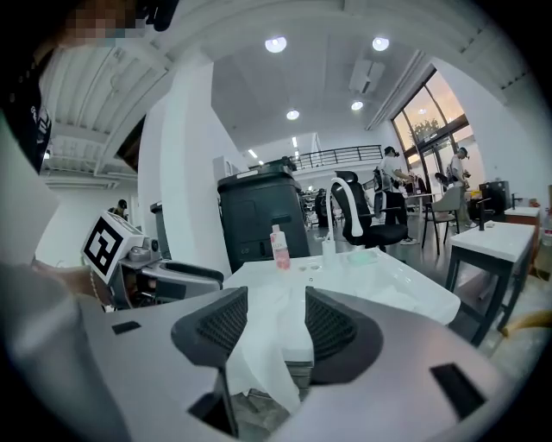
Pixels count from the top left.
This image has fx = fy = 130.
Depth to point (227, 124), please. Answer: 5019 millimetres
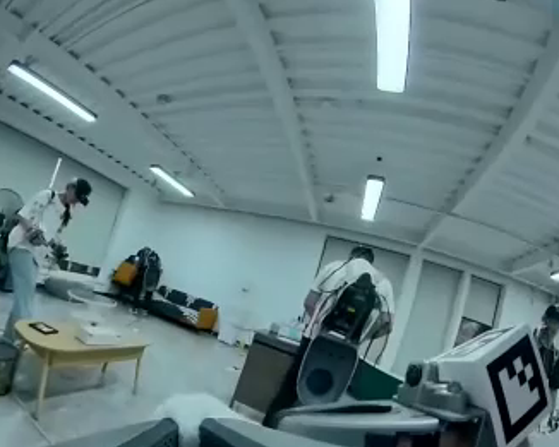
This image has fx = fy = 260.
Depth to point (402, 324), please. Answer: 4274 millimetres
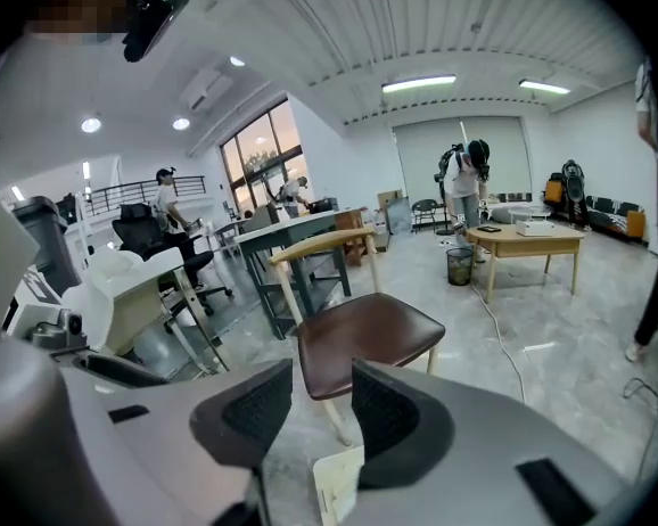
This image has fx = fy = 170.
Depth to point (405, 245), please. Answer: 2731 millimetres
